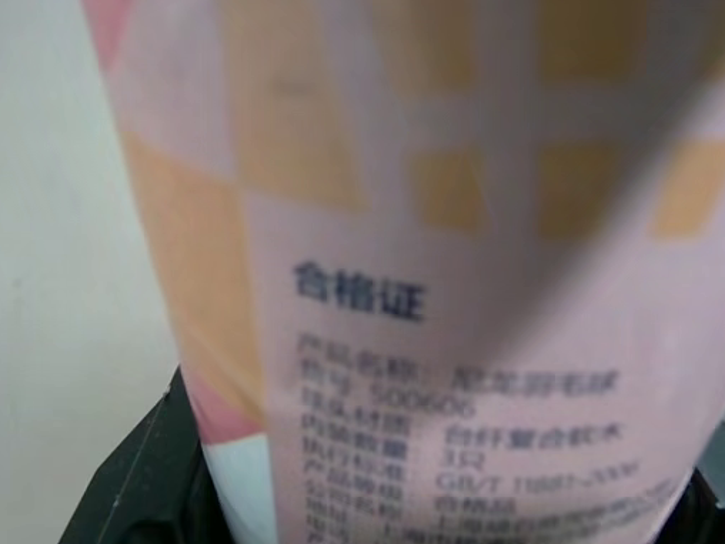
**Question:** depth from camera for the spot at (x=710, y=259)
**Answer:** Approx. 4.4 cm.

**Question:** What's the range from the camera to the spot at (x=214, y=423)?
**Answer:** Approx. 5.7 cm.

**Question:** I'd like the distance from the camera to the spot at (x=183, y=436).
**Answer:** Approx. 6.6 cm.

